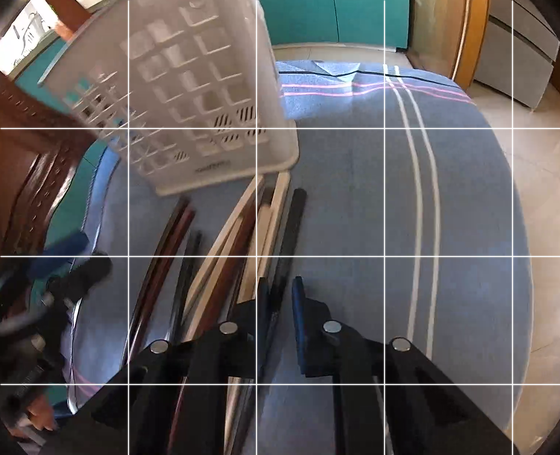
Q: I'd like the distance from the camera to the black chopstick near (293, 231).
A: I'd say 11.4 centimeters.
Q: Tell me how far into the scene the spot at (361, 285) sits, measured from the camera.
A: The depth is 9.6 centimeters.
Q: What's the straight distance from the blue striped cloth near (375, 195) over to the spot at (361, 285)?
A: ~4.8 centimeters
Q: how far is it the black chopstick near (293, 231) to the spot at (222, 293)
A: It comes to 4.8 centimeters.
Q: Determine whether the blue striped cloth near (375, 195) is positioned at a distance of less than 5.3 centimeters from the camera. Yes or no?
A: No
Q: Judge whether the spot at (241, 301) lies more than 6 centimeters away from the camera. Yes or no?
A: Yes
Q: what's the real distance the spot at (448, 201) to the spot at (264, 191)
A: They're about 10.6 centimeters apart.
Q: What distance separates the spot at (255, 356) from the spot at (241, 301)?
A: Looks like 4.2 centimeters.
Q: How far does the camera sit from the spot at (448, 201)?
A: The camera is 9.7 centimeters from the spot at (448, 201).
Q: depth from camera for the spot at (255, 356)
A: The spot at (255, 356) sits about 6.3 centimeters away.
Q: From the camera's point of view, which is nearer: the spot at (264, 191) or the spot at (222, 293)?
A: Going with the spot at (222, 293).
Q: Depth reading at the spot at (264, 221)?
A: I'd say 11.9 centimeters.
